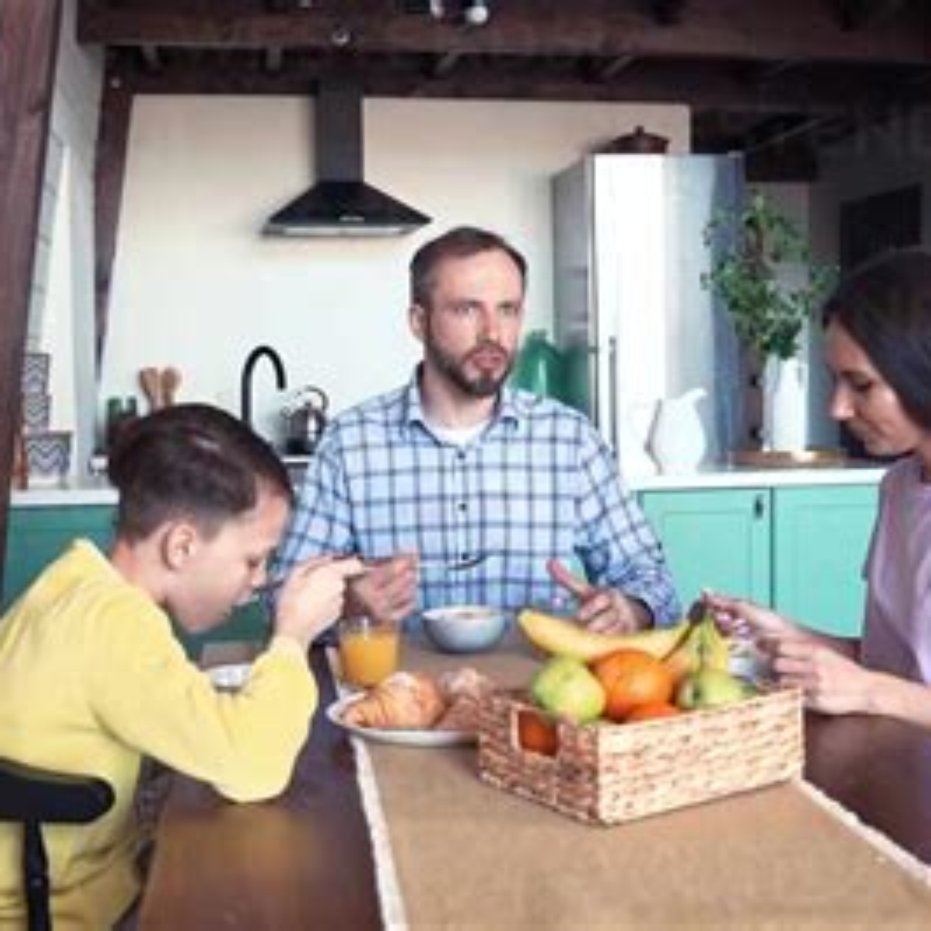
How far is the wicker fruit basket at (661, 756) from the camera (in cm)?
120.2
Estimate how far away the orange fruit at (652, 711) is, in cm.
123.2
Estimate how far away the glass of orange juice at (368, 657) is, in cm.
170.6
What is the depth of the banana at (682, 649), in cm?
137.9
